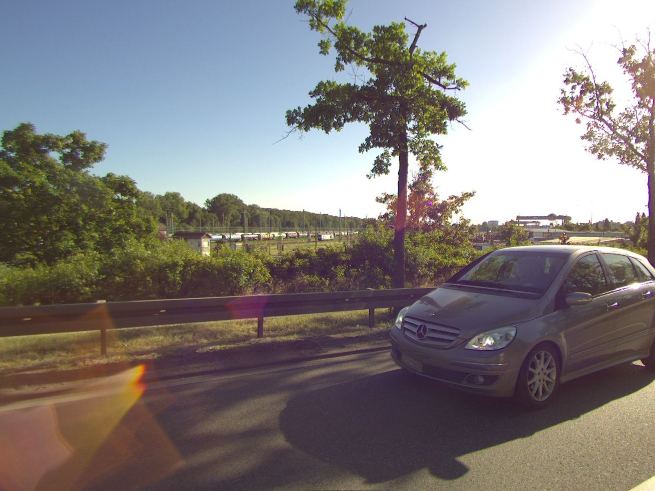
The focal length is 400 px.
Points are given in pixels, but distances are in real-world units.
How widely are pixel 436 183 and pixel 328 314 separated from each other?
34.9ft

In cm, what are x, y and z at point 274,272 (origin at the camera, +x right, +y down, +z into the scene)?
(-150, 74, 1179)

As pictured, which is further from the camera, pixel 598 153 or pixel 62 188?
pixel 598 153

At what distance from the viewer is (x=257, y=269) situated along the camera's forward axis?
10780mm

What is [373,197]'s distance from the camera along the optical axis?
1746 centimetres

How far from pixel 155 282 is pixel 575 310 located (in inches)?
315

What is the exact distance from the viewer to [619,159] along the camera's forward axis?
51.5 ft

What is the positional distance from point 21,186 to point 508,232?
932 inches

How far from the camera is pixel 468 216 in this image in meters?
15.7

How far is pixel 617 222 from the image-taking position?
97.5ft

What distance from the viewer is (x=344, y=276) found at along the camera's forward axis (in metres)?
11.6

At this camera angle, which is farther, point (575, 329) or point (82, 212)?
point (82, 212)

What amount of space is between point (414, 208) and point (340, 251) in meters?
5.07

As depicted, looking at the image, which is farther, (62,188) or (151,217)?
(151,217)

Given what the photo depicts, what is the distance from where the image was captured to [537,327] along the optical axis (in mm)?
4304

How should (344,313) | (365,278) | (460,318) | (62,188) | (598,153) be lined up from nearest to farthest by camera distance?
(460,318)
(344,313)
(365,278)
(62,188)
(598,153)

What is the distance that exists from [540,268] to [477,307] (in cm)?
232

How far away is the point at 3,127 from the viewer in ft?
43.3

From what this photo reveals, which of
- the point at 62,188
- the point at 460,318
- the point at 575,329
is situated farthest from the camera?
the point at 62,188

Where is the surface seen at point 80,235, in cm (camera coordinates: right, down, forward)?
(-808, -32, 1370)

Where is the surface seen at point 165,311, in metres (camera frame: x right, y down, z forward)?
(-2.00, 0.78, 5.10)

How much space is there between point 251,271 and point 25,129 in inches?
364

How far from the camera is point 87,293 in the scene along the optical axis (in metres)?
8.20
